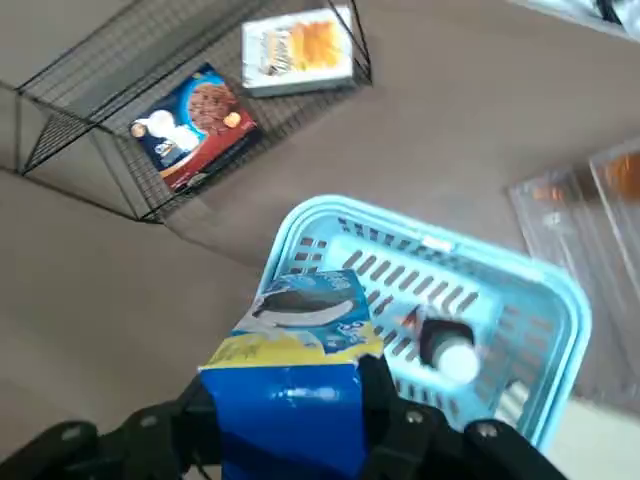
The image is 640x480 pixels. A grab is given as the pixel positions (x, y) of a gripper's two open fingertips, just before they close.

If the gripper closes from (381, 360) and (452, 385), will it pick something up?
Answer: No

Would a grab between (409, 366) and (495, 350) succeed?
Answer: Yes

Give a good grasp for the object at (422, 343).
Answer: [[425, 371], [477, 337]]

